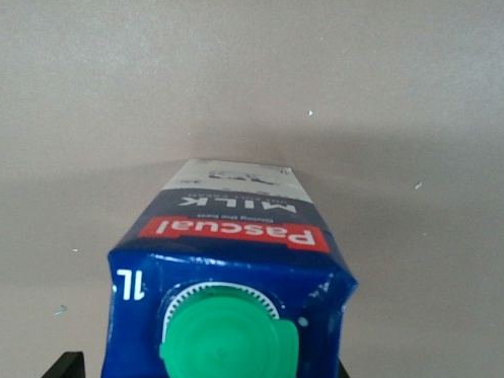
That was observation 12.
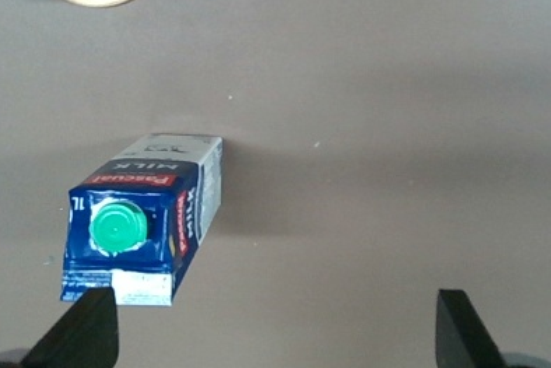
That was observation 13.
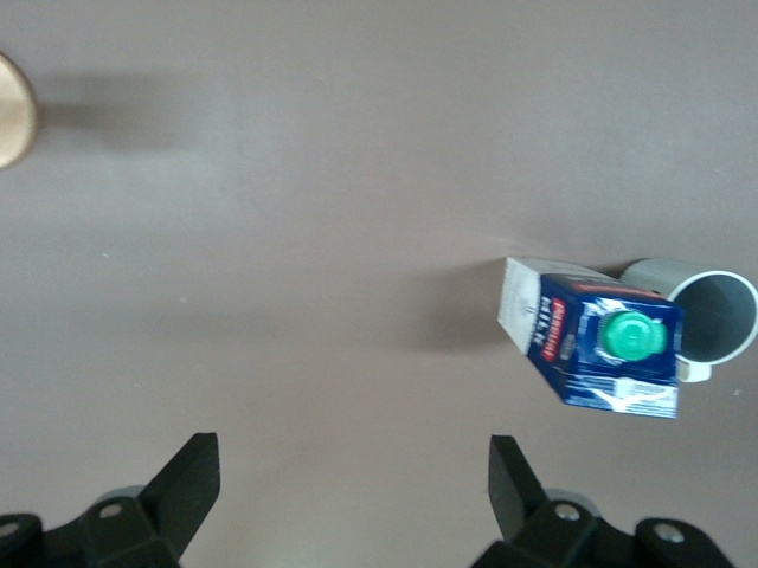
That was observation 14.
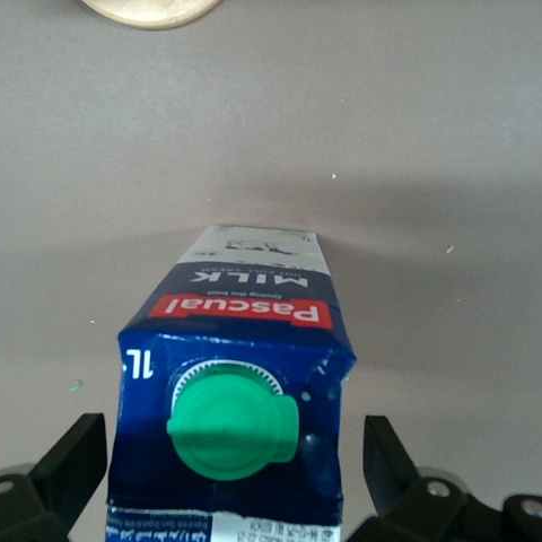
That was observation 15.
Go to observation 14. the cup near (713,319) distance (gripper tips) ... 42 cm.
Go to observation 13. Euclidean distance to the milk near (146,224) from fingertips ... 20 cm.
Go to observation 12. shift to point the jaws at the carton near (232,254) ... 1 cm right, then 6 cm up.
